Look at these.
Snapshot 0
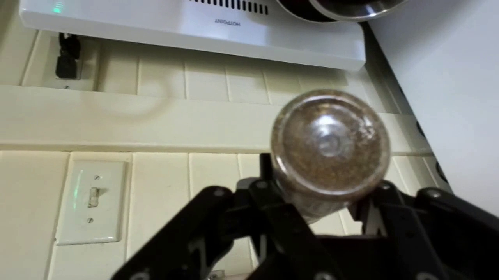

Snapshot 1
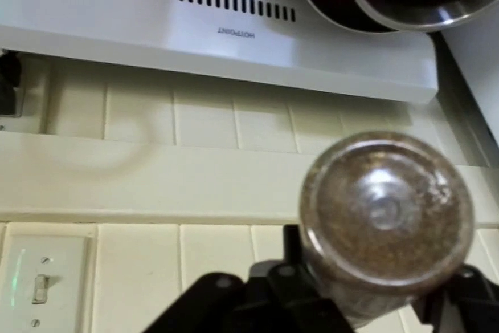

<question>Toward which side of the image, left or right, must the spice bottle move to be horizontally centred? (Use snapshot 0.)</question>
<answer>left</answer>
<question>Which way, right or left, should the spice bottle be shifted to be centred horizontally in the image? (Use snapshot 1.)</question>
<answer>left</answer>
